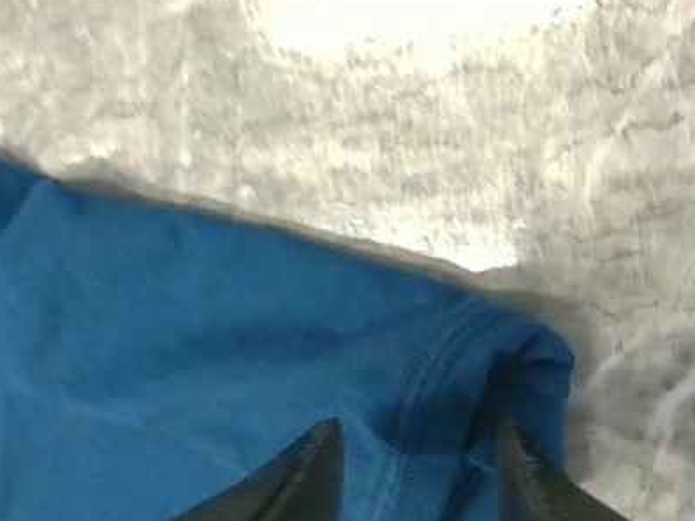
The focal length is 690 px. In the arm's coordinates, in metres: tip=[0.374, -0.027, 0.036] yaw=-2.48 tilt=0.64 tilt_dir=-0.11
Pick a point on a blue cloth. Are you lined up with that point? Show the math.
Blue cloth: at (101, 356)
Where the gripper would land if it went straight down: (446, 409)
Gap right in the image ≈ -0.116 m
Gap up in the image ≈ -0.011 m, ignoring height (the point only appears above the landing spot because of the viewpoint)
Image right, in the arm's axes = (cos(yaw), sin(yaw)) = (cos(-2.48), sin(-2.48)) = (-0.789, -0.614)
Image up, in the arm's axes = (-sin(yaw), cos(yaw)) = (0.614, -0.789)
Move = gap right · image right + gap up · image up = -0.116 · (-0.789, -0.614) + (-0.011) · (0.614, -0.789) = (0.085, 0.080) m
Target = tip + move = (0.374, -0.027) + (0.085, 0.080) = (0.459, 0.053) m
Distance to move = √(0.085² + 0.080²) = 0.117 m
Lined up (within 0.02 m)? 0.117 ≥ 0.02, so no
